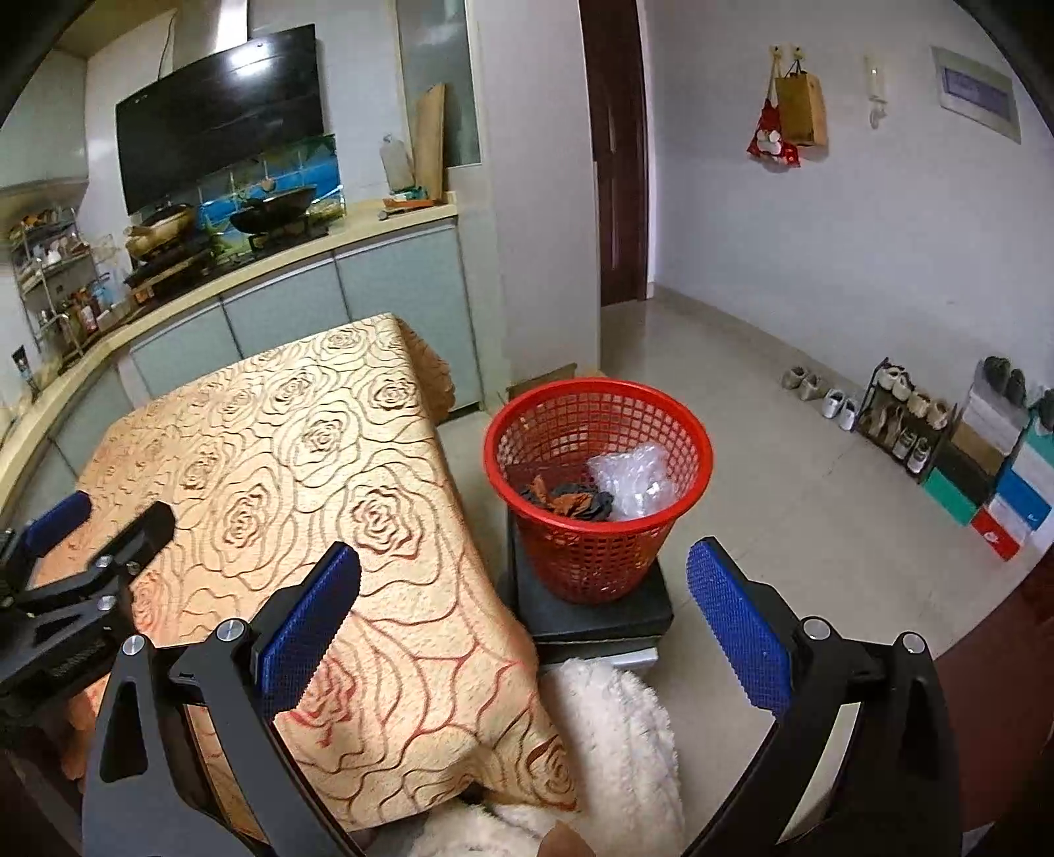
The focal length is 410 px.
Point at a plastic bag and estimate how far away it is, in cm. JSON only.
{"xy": [634, 477], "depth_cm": 35.3}
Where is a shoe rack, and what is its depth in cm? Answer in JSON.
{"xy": [865, 430], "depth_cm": 120.2}
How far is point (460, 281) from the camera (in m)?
1.220
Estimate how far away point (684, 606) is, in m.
0.870
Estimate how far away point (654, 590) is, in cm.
42.3
